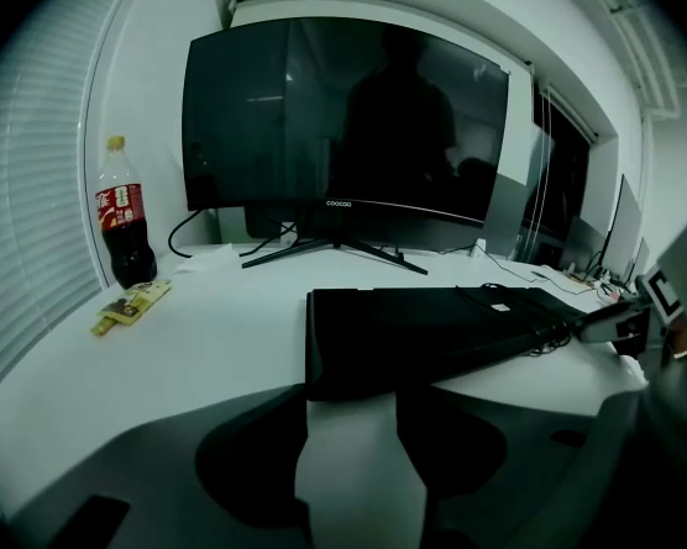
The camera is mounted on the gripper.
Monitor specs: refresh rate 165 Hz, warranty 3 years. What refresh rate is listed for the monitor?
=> 165 Hz
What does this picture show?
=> A wide-angle view of a white desk by a wall, with a dark monitor on a stand, a bottle of cola, small yellow packets and a long black object with a cable on it, seen past dark gripper fingers.
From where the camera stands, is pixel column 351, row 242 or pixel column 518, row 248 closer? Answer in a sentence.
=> Pixel column 351, row 242 is closer to the camera.
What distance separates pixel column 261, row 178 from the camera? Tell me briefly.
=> 30.5 cm.
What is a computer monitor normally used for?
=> Displaying images from a computer
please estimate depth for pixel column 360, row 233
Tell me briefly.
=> 47.0 cm.
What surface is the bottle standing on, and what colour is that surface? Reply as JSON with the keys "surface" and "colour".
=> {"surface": "desk", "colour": "white"}
